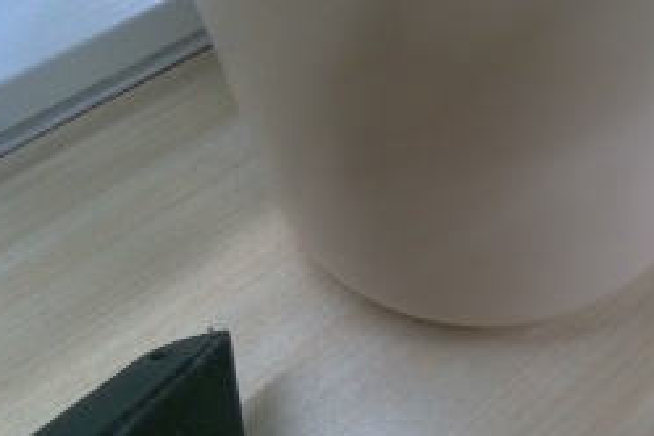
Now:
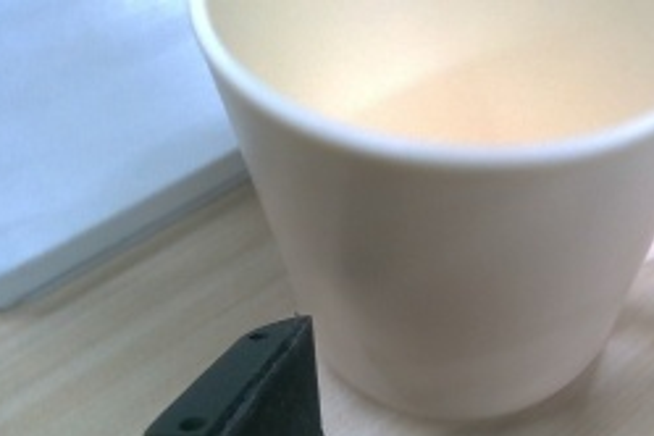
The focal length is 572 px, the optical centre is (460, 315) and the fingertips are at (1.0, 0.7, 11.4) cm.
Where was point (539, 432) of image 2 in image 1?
[600, 345]
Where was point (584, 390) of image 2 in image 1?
out of view
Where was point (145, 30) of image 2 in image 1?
out of view
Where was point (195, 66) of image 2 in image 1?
out of view
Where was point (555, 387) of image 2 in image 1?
[617, 286]
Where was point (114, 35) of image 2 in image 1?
out of view
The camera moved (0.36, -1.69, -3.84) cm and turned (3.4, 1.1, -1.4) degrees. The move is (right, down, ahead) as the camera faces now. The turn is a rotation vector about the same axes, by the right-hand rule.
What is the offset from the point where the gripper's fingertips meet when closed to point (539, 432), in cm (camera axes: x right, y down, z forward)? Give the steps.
Match in image 1: (600, 345)
Lens distortion: small
Corrected for the turn = (600, 345) rotated by (-3.4, -1.1, 1.4) degrees = (588, 382)
Parallax in y = 382 - 432 = -50 px
Pixels from centre = 382 - 315 = 67 px
Depth = (focal length * move down - pixels from centre * move ahead) / parallax = (572 * (-1.69) - 67 * (-3.84)) / (-50) = (-966.68 - (-257.28)) / (-50) = -709.4 / (-50) = 14.2 cm
Right of the camera = (x - centre x) * depth / focal length = (539 - 460) * 14.2 / 572 = 2.0 cm
Down from the camera = (y - centre y) * depth / focal length = (432 - 315) * 14.2 / 572 = 2.9 cm
From the fingertips = (right, down, depth) - fingertips = (2.0, 2.9, 14.2) - (1.0, 0.7, 11.4) = (1.0, 2.2, 2.8) cm
Between the fingers? no
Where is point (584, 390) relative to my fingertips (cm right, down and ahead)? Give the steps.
Match in image 1: out of view, so can't triangulate
Depth by eye ≈ 14.9 cm
Right of the camera = (x - centre x) * depth / focal length = (584 - 460) * 14.9 / 572 = 3.2 cm
Down from the camera = (y - centre y) * depth / focal length = (390 - 315) * 14.9 / 572 = 2.0 cm
From the fingertips = (right, down, depth) - fingertips = (3.2, 2.0, 14.9) - (1.0, 0.7, 11.4) = (2.2, 1.3, 3.5) cm
Between the fingers? no
